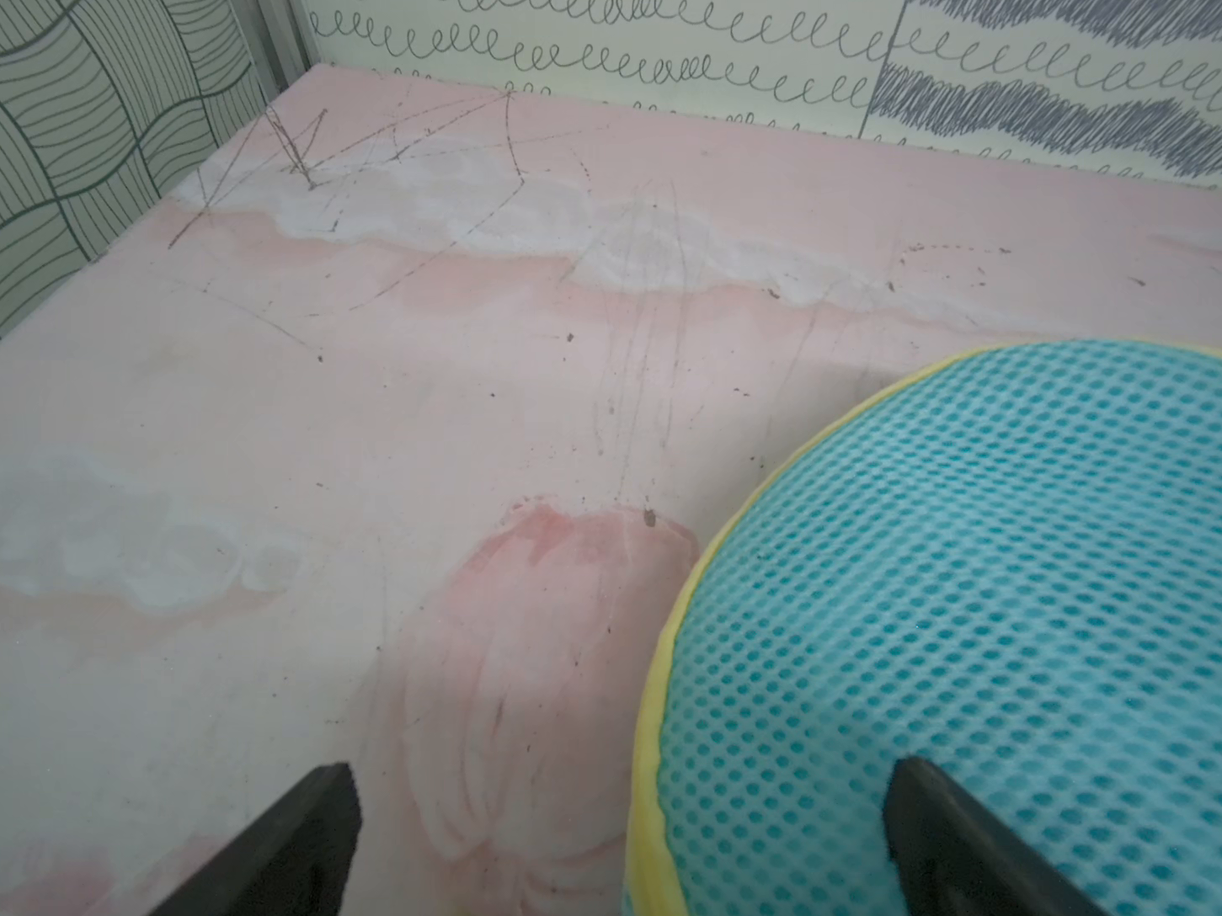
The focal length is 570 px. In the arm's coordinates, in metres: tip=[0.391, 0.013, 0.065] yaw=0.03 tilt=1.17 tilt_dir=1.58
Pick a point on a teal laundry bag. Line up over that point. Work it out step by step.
Teal laundry bag: at (1084, 577)
Where the gripper would land: (615, 851)
Offset right in the image ≈ 0.085 m
Offset up in the image ≈ 0.030 m
Image right, in the arm's axes = (cos(yaw), sin(yaw)) = (cos(0.03), sin(0.03)) = (1.000, 0.030)
Image up, in the arm's axes = (-sin(yaw), cos(yaw)) = (-0.030, 1.000)
Move = offset right · image right + offset up · image up = 0.085 · (1.000, 0.030) + 0.030 · (-0.030, 1.000) = (0.084, 0.033) m
Goal = tip + move = (0.391, 0.013) + (0.084, 0.033) = (0.475, 0.046) m
Distance to move = √(0.084² + 0.033²) = 0.090 m
Lined up to begin with (within 0.02 m)? 0.090 ≥ 0.02, so no
